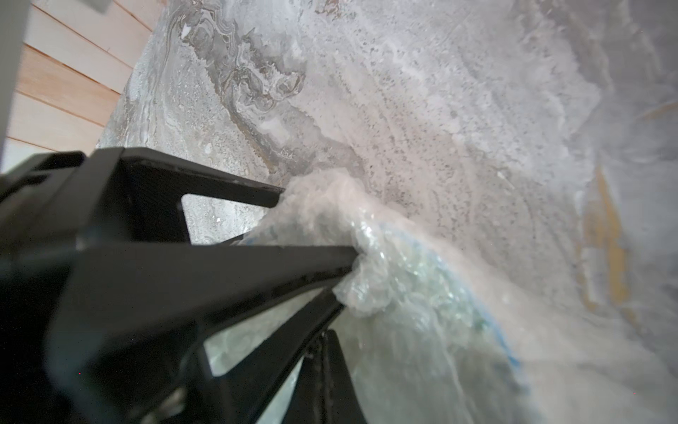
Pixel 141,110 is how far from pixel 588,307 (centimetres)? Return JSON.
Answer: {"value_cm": 44.9}
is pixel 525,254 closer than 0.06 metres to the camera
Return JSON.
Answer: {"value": false}
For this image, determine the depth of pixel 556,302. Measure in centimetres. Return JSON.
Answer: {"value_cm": 9.4}
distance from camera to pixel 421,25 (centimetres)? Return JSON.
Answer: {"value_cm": 14.3}
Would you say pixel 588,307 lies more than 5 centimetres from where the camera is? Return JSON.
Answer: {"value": true}
